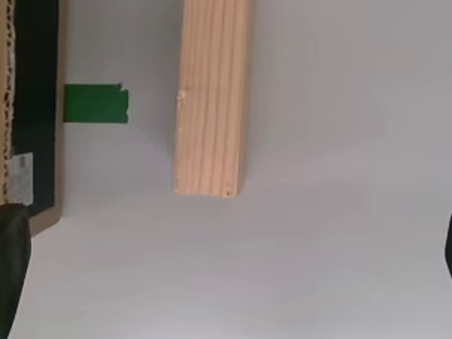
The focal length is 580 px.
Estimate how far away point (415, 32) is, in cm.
35.1
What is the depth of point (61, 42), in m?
0.38
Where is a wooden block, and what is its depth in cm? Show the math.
Position in the image: (217, 11)
Edges: (179, 78), (246, 82)
Apparent span = sqrt((246 - 179)**2 + (82 - 78)**2) = 67 px
True span ~ 3.6 cm
Depth = focal length * true span / apparent span = 580 * 3.6 / 67 = 31.2 cm
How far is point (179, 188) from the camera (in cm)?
31.9
